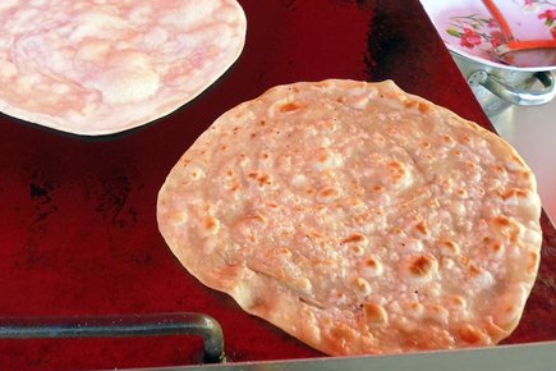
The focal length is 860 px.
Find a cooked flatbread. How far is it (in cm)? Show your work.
Pixel: (357, 218)
Opposite edges: (169, 179), (537, 256)
Apparent size = √((537 - 169)² + (256 - 179)²) = 376 px
Real size ≈ 31.0 cm
Distance = focal length × real size / apparent size = 860 × 31.0 / 376 = 70.9 cm
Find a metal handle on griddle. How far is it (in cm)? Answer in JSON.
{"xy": [68, 330], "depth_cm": 60.3}
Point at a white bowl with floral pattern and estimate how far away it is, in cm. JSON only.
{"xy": [479, 23], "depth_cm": 100.5}
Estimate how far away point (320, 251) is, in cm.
69.5
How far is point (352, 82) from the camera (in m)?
0.81
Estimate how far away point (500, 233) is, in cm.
69.5
